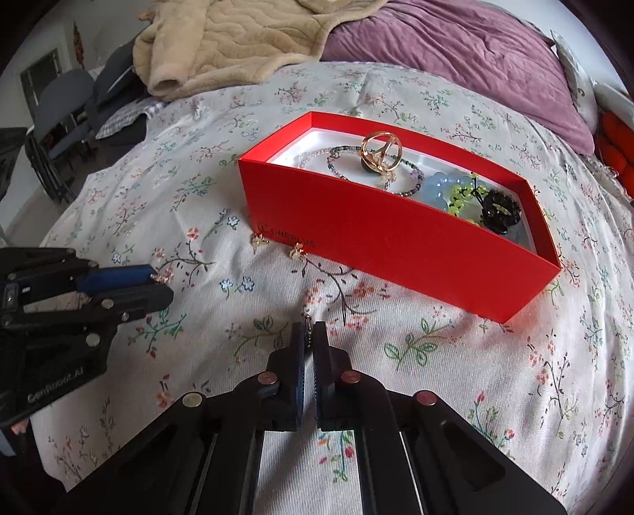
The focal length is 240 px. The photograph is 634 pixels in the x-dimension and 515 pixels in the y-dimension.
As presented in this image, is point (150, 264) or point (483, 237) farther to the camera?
point (150, 264)

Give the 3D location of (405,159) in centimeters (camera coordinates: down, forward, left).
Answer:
(-7.9, 15.5, -6.9)

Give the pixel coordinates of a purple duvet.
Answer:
(456, 52)

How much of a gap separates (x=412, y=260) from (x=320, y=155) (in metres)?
0.097

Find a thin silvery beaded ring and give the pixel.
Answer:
(306, 331)

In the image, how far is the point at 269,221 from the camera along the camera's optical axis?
0.485ft

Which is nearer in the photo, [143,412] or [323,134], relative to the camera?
[143,412]

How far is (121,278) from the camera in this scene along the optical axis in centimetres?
12.1

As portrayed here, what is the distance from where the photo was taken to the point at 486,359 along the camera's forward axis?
103mm

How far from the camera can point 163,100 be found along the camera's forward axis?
20.03 inches

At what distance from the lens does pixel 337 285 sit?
0.137 meters

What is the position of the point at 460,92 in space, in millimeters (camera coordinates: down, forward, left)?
(-309, 282, -264)

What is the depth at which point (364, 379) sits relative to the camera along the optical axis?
0.245ft

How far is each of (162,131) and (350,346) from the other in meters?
0.515

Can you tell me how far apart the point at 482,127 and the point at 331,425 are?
0.399 metres

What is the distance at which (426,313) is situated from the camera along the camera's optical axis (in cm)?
12.4

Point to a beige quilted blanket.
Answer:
[238, 40]

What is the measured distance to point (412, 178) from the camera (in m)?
0.141

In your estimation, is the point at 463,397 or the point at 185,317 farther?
the point at 185,317

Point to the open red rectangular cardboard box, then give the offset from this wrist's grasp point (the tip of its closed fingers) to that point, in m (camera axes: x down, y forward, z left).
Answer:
(396, 250), offset (-0.045, -0.011, -0.043)

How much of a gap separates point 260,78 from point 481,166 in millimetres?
422

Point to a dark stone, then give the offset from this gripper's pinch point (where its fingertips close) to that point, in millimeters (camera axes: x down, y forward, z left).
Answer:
(380, 153), offset (-108, 6, -43)
